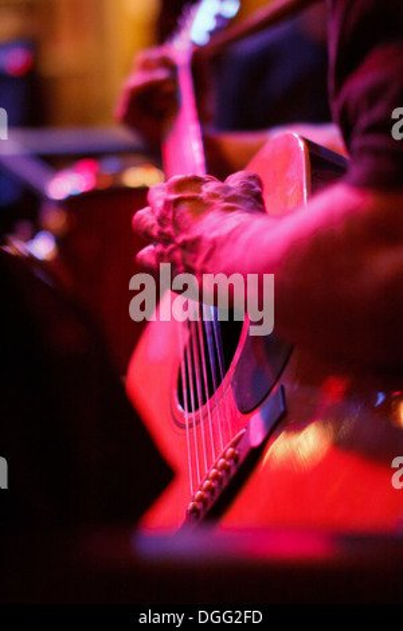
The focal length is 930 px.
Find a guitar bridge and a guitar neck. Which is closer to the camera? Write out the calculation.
Guitar bridge: at (235, 462), depth ≈ 90.5 cm
Guitar neck: at (184, 126), depth ≈ 129.0 cm
Depths: 90.5 < 129.0
Closer: guitar bridge
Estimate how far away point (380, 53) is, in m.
0.788
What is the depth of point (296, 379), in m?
0.878
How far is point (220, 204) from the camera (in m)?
0.876
